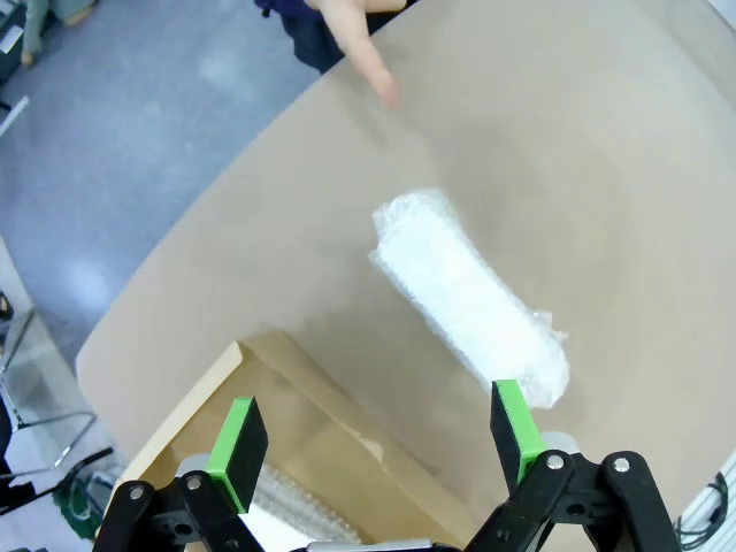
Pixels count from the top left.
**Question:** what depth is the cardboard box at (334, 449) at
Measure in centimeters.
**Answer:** 35.5 centimeters

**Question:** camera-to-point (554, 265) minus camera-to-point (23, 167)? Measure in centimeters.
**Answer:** -113.0 centimeters

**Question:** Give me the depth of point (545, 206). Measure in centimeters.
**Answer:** 34.3 centimeters

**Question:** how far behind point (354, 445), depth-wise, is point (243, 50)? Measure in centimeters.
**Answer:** 100.3 centimeters

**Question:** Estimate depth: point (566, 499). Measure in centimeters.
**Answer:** 8.6 centimeters

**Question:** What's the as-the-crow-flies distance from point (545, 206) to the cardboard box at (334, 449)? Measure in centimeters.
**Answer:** 28.7 centimeters

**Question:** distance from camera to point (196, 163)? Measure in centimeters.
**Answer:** 134.1 centimeters

